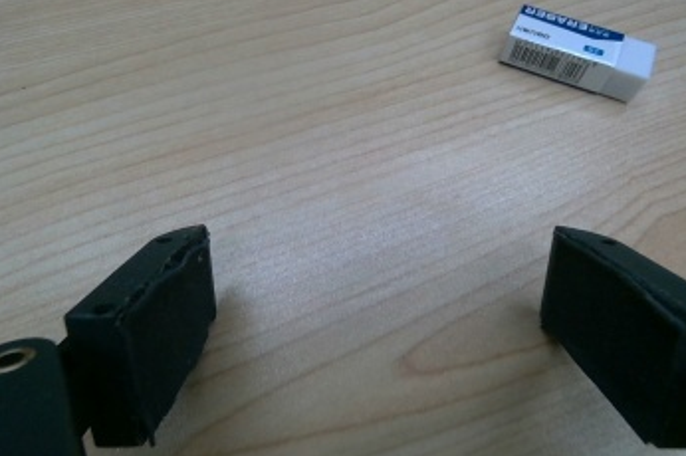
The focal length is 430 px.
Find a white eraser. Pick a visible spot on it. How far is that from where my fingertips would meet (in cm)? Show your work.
Where the fingertips would meet: pixel (373, 254), depth ≈ 11.4 cm
White eraser: pixel (575, 50), depth ≈ 13.0 cm
Ahead = object depth - fingertip depth = 13.0 - 11.4 = 1.6 cm
Right of the fingertips ≈ 6.3 cm
Down from the fingertips ≈ -6.1 cm
Total distance = sqrt(ahead^2 + right^2 + down^2) = sqrt(1.6^2 + 6.3^2 + (-6.1)^2) = 8.9 cm
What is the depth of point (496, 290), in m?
0.106
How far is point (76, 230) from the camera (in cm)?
11.4
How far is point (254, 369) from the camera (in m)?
0.097
